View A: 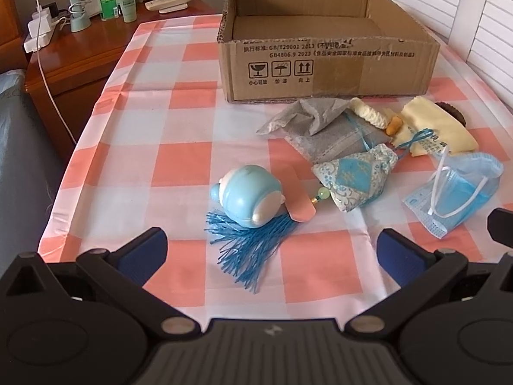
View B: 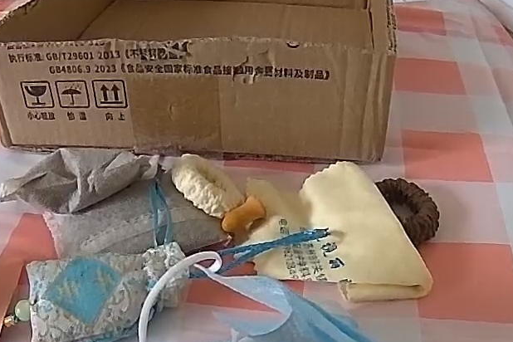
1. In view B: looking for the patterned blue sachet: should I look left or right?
Left
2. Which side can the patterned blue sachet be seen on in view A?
Right
